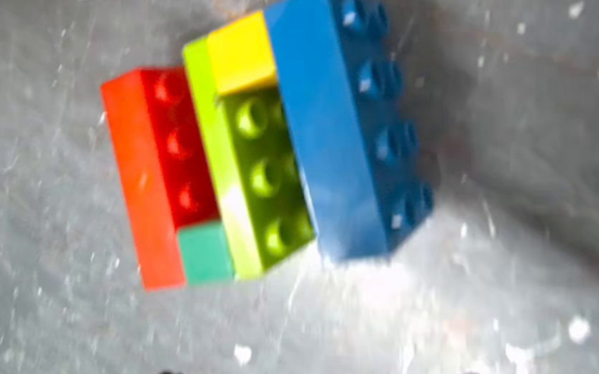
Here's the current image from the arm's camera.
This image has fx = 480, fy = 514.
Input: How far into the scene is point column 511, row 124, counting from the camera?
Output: Around 12cm.
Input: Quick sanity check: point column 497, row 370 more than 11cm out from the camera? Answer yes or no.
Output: Yes.
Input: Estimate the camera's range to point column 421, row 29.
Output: Around 13cm.
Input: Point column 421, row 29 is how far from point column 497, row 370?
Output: Around 9cm.
